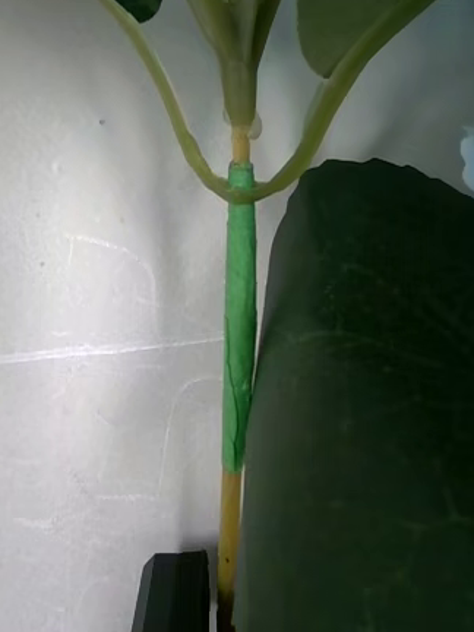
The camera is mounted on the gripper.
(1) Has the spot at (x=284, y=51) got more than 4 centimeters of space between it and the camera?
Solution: yes
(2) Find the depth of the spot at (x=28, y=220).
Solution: 10.1 centimeters
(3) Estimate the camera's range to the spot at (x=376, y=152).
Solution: 9.4 centimeters
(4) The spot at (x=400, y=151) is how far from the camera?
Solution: 9.4 centimeters
